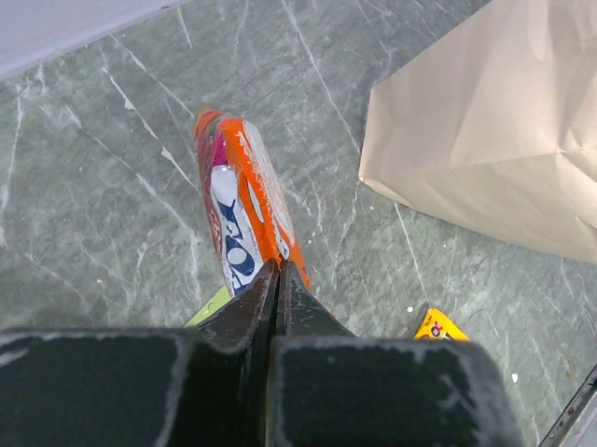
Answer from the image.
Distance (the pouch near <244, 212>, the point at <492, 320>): 425 millimetres
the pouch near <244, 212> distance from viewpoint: 154 millimetres
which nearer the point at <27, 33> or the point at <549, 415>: the point at <27, 33>
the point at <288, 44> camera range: 489 millimetres
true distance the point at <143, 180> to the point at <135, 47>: 172 millimetres
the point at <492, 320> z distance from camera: 459 millimetres
